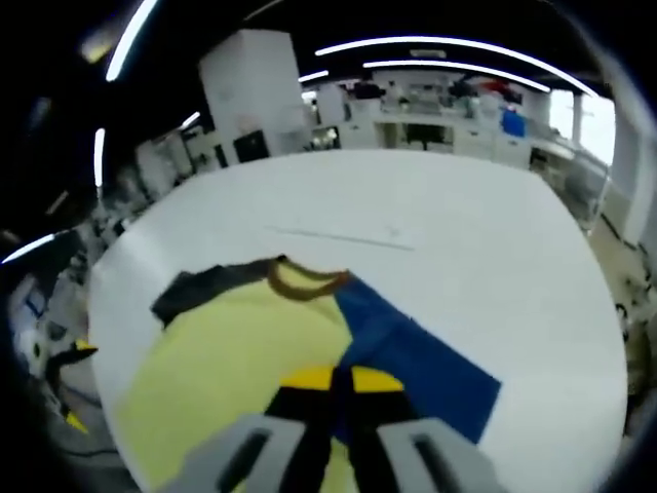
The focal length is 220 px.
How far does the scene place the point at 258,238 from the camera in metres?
0.43

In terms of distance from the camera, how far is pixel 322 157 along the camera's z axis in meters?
0.82

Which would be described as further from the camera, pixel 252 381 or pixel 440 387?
pixel 252 381

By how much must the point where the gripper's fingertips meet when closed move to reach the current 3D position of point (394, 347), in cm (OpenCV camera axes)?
(4.8, 3.0, 8.1)

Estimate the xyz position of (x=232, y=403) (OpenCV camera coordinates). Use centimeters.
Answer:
(-11.9, 15.5, 18.6)

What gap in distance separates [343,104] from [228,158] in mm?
1869

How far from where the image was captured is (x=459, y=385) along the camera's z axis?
0.16 metres

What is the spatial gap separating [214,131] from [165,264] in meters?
3.05

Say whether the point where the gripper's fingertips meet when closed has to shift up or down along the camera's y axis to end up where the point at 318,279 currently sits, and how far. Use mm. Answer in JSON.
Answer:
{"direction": "up", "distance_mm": 36}

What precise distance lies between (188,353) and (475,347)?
373 mm

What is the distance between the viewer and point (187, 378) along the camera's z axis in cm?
21.1

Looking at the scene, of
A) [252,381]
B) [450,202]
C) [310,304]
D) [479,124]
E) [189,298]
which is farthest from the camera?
[479,124]

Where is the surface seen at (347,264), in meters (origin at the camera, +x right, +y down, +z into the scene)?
(0.015, -0.002, 0.324)

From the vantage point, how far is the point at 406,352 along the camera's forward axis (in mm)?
201

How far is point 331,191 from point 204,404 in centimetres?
52.2

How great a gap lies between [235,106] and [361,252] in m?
2.98

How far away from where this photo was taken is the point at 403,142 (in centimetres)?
264.4

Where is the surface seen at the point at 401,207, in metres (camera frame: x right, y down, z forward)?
(0.132, -0.119, 0.418)

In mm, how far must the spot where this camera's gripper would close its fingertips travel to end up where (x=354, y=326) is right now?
112

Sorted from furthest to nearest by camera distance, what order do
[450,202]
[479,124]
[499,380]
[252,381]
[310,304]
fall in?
[479,124] > [450,202] > [310,304] > [252,381] > [499,380]

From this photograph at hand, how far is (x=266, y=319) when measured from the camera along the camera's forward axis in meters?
0.27

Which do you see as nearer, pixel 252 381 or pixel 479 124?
pixel 252 381

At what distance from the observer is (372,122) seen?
179.2cm

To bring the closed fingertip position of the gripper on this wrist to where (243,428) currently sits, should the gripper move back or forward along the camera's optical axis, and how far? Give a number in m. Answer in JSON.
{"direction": "back", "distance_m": 0.076}

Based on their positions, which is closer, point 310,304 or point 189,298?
point 310,304

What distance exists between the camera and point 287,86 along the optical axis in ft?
7.19

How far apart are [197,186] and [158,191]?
4.97m
